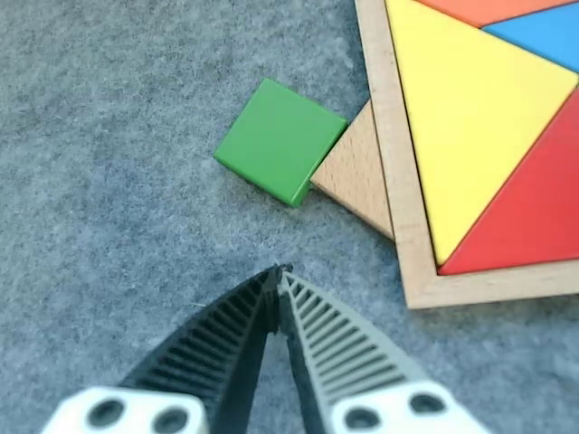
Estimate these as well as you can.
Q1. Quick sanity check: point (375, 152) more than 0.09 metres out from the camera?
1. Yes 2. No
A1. 1

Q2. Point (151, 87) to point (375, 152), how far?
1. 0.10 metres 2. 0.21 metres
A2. 1

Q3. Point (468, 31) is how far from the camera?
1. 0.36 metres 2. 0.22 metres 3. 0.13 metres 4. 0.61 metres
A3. 3

